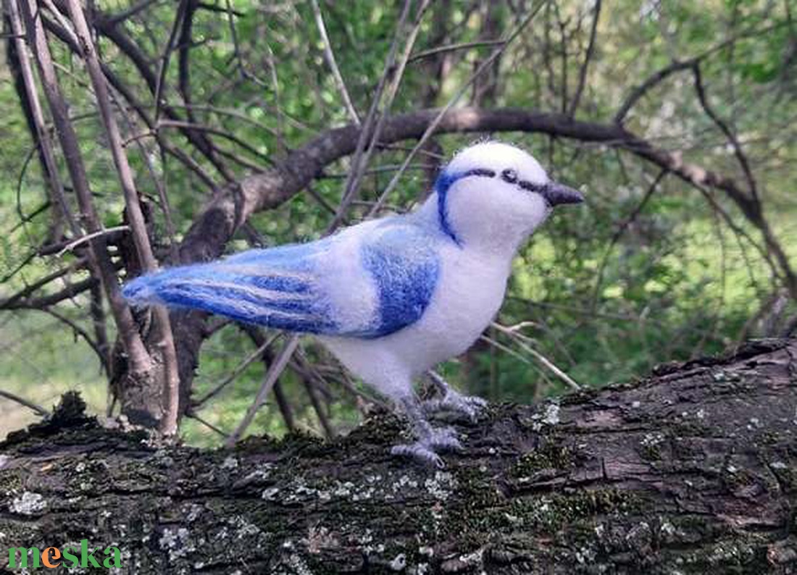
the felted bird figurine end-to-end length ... 13.0 cm.
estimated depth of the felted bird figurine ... 37.5 cm.
